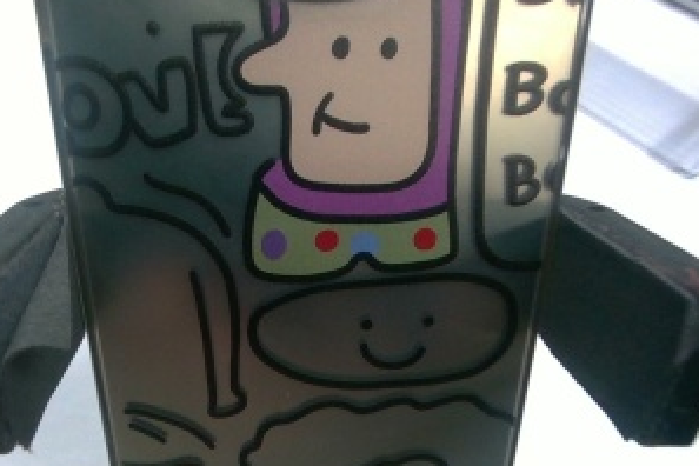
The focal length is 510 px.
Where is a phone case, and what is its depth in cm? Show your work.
Pixel: (304, 260)
Opposite edges: (76, 249), (544, 249)
Size in pixels = 544 − 76 = 468 px
True size ≈ 6.8 cm
Distance from the camera = focal length × true size ÷ size in pixels = 510 × 6.8 ÷ 468 = 7.4 cm
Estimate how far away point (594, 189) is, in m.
0.26
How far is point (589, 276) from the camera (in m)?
0.08
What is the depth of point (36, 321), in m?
0.07
